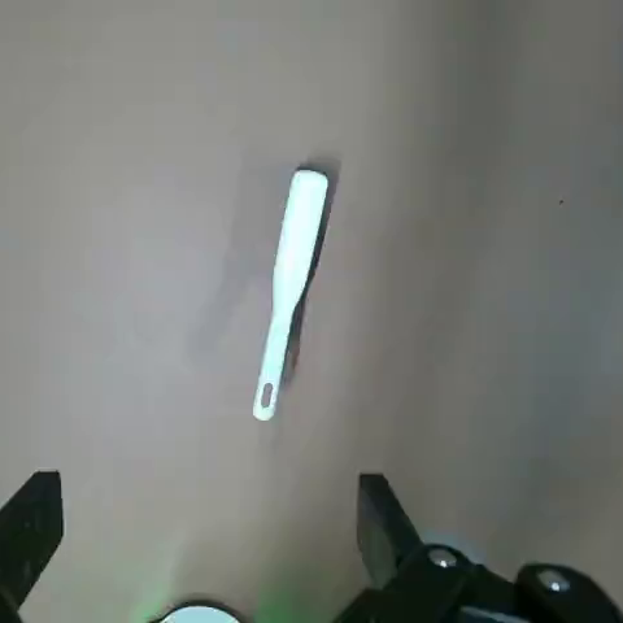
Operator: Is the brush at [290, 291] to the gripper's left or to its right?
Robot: Right.
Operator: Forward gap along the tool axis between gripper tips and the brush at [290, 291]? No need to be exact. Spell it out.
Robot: Forty-two centimetres.
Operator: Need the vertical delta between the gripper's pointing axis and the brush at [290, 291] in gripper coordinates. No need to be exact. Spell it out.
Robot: Three centimetres up.
